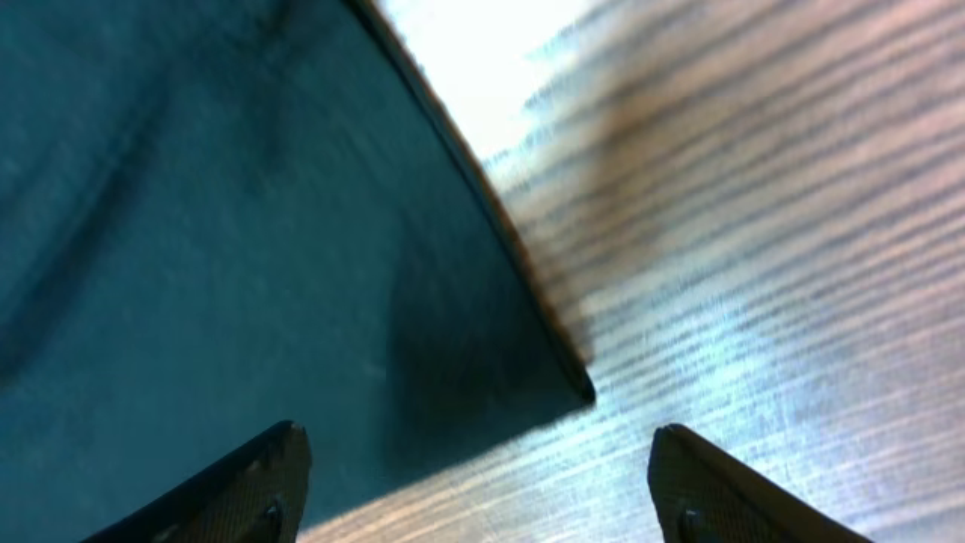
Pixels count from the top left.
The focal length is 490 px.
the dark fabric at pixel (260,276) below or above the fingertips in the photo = above
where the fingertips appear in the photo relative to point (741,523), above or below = above
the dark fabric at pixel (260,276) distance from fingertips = 3 inches
